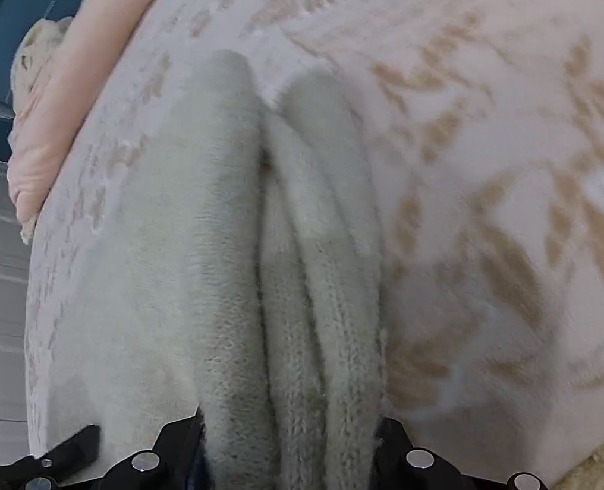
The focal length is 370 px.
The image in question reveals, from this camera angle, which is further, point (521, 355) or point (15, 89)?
point (15, 89)

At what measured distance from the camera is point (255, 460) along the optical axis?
8.7cm

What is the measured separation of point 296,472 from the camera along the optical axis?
0.282ft

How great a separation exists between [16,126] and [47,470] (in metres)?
1.537

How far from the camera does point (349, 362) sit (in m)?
0.099

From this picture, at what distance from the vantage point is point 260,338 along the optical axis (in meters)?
0.109

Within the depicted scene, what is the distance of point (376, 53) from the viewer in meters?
0.189

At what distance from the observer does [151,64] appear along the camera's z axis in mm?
512

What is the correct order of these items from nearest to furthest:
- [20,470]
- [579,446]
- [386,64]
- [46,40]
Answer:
[579,446], [20,470], [386,64], [46,40]

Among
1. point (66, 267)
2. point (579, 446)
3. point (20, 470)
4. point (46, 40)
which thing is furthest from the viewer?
point (46, 40)

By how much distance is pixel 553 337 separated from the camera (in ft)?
0.327

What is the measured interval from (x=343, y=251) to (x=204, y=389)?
62 millimetres

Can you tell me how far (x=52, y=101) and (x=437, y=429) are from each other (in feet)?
3.681

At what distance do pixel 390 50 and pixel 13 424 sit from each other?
1.595m

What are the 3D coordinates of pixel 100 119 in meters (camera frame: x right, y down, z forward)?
(-0.416, -0.284, 0.671)

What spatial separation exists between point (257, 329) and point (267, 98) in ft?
0.626

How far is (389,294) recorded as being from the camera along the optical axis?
146 mm

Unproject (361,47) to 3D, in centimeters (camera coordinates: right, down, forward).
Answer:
(3.7, -12.1, 20.0)

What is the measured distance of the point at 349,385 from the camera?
9.5 centimetres

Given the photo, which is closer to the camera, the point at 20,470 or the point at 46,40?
the point at 20,470

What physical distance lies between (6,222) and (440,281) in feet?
7.101

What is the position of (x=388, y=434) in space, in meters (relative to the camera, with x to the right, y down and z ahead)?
(0.024, 0.050, 0.088)

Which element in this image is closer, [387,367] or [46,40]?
[387,367]
